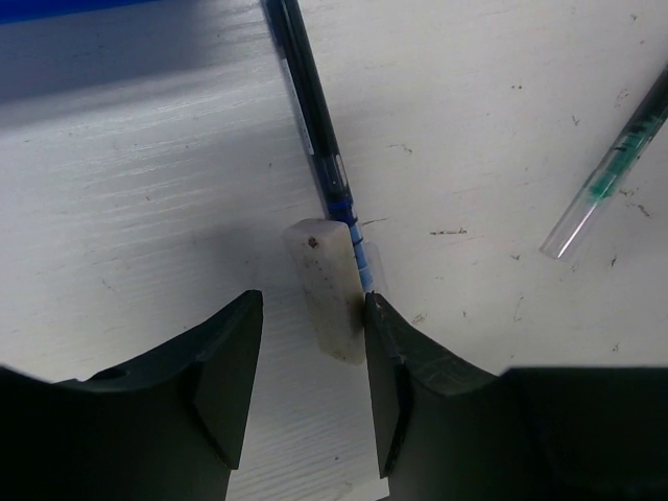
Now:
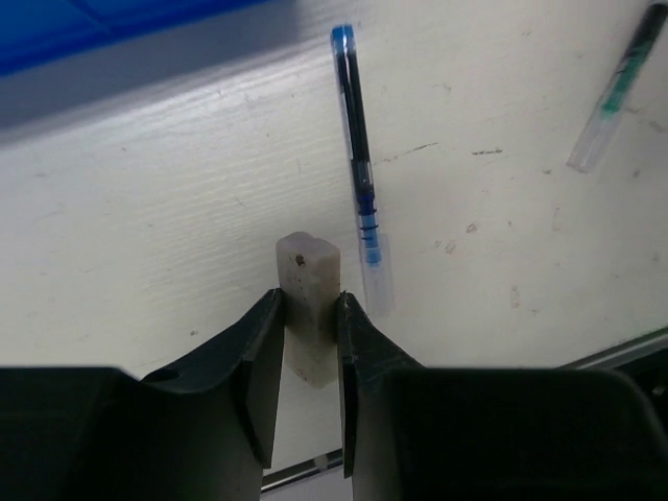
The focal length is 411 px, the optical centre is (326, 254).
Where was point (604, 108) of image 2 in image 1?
[593, 190]
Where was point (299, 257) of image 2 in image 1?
moved
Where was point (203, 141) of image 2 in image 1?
[50, 200]
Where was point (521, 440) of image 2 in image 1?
on the gripper
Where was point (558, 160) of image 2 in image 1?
[532, 244]
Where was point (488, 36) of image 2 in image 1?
[469, 86]
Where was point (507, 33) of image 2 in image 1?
[493, 86]
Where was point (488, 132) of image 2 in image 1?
[453, 207]
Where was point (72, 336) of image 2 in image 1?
out of view
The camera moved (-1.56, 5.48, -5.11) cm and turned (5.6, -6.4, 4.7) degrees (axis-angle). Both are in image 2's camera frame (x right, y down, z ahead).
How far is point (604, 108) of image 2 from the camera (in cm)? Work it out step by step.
Match in image 1: (593, 190)
Lens distortion: small
Without the rotation = (593, 190) rotated by (-5.6, 6.4, -4.7) degrees = (654, 202)
Shift in y = 202 - 108 = 94 px
Pixels from centre = 202 - 254 = -52 px
Depth = (focal length × move down - pixels from centre × move ahead) / shift = (411 × 5.48 - (-52) × (-5.11)) / 94 = (2252.28 - 265.72) / 94 = 1986.56 / 94 = 21.1 cm
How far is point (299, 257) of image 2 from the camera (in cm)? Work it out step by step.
Match in image 1: it moved, so can't triangulate
Estimated depth ≈ 14.4 cm
